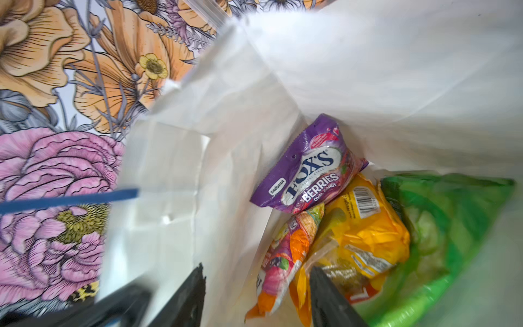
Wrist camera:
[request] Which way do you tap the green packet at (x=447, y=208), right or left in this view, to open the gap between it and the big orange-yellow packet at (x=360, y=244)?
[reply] Right
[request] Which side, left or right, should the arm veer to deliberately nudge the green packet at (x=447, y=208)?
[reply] Right
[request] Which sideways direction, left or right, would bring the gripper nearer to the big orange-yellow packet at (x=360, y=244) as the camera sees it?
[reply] Right
